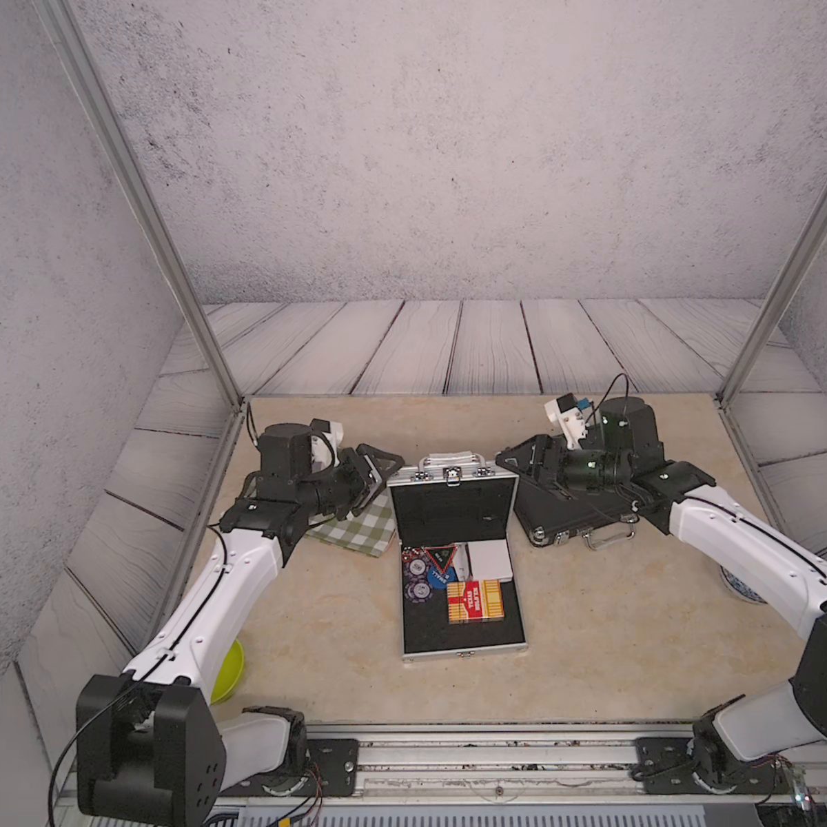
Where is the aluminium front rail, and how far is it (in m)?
(481, 770), 0.757 m
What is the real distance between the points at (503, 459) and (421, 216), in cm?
49.2
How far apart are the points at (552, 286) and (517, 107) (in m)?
0.335
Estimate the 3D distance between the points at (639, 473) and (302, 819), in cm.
64.7
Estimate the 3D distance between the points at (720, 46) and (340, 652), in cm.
108.9
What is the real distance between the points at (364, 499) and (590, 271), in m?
0.648
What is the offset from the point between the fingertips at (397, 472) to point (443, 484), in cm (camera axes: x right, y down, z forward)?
7.0, 1.8, -1.1
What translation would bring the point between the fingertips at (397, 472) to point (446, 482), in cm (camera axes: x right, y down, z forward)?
7.4, 1.5, -1.2
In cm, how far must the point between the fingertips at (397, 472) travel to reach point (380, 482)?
9.3
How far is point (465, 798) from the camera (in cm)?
72.8
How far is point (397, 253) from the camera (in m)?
0.999
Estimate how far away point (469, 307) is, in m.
1.093
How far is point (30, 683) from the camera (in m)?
0.671
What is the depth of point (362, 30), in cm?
74.0
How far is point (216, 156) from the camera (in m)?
0.863
